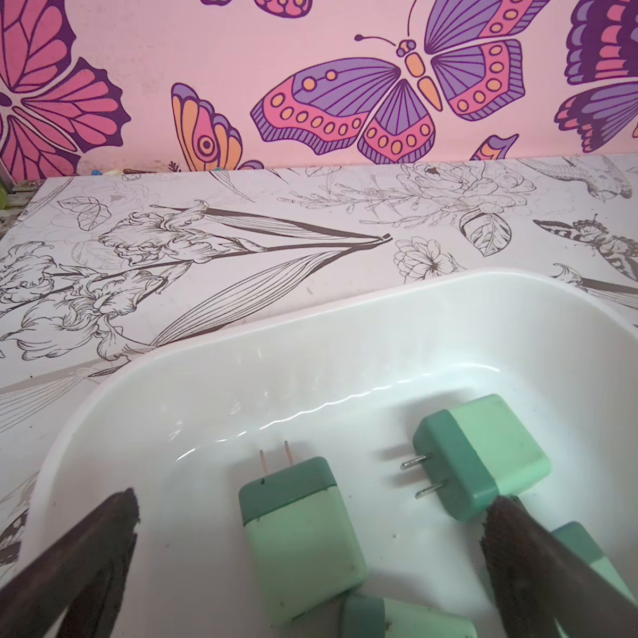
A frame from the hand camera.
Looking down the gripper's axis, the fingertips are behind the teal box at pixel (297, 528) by 2.8 cm.
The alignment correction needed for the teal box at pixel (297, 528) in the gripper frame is 0.5 cm left and 4.8 cm down.
